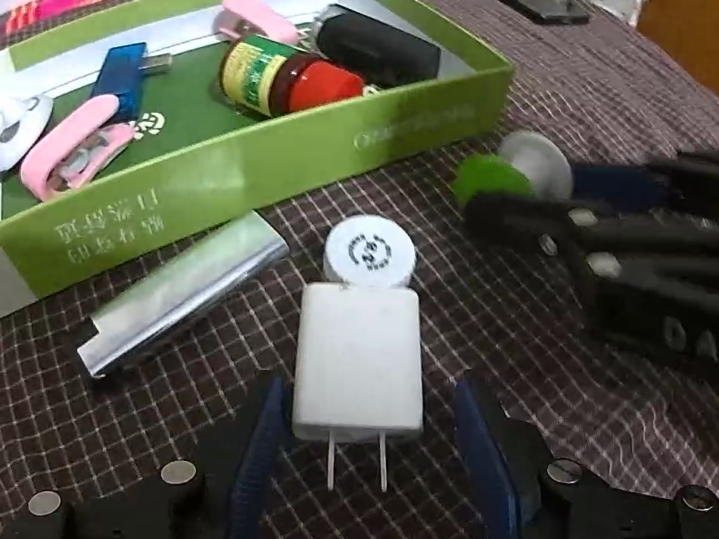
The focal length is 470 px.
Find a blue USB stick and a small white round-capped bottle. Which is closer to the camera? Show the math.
Blue USB stick: at (124, 77), depth ≈ 17.9 cm
Small white round-capped bottle: at (370, 253), depth ≈ 13.4 cm
Comparison: 13.4 < 17.9
Answer: small white round-capped bottle
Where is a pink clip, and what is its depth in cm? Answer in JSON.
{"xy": [77, 145], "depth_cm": 14.2}
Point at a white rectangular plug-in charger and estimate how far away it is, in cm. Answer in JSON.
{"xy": [359, 357], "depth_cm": 11.3}
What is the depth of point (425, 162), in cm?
18.7
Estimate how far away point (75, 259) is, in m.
0.123
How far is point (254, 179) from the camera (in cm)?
14.5
